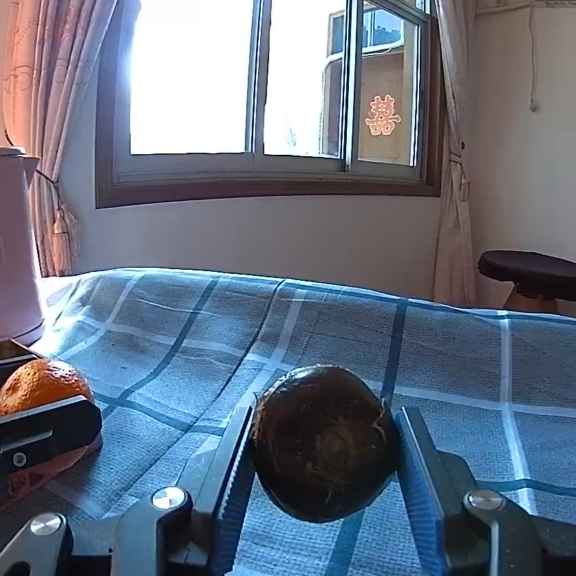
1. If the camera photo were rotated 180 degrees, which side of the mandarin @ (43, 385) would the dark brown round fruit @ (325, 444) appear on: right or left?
left
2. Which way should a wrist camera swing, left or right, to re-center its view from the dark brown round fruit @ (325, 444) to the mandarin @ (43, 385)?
left
